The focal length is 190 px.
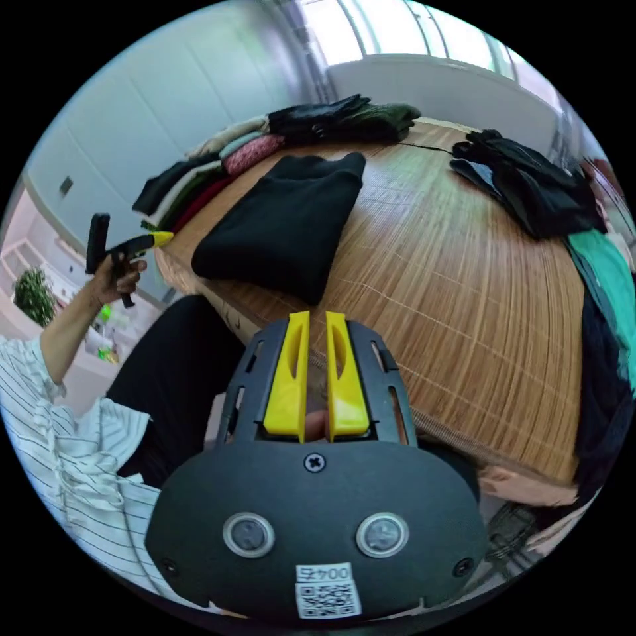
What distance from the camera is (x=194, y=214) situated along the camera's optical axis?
660 mm

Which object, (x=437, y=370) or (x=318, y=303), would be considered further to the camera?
(x=318, y=303)

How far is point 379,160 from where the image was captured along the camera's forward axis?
0.443 metres

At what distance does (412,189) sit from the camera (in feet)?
1.135

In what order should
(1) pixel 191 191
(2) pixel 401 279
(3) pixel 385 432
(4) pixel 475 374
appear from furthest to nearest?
(1) pixel 191 191 → (2) pixel 401 279 → (4) pixel 475 374 → (3) pixel 385 432

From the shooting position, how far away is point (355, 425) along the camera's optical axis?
0.061 metres

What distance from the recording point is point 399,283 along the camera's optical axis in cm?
25.5

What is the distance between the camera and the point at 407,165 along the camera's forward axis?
402mm

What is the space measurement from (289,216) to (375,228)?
0.159 m

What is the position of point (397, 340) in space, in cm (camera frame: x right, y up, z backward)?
(10.1, -2.3, -22.3)

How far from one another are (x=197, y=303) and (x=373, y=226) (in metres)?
0.428

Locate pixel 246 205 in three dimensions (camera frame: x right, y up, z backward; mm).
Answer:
(-160, 258, -344)

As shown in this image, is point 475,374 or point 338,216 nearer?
point 475,374

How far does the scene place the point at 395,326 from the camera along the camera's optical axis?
9.10 inches

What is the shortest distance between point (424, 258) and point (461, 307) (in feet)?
0.328

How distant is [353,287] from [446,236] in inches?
8.37

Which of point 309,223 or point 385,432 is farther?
point 309,223

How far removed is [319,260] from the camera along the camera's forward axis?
249mm

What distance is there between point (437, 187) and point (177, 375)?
0.727 m

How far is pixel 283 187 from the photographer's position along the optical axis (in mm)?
342

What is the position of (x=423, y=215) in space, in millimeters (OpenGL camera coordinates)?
(212, 216, -302)

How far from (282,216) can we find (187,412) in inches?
15.82

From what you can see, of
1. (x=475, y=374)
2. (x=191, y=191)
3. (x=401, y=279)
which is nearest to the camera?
(x=475, y=374)
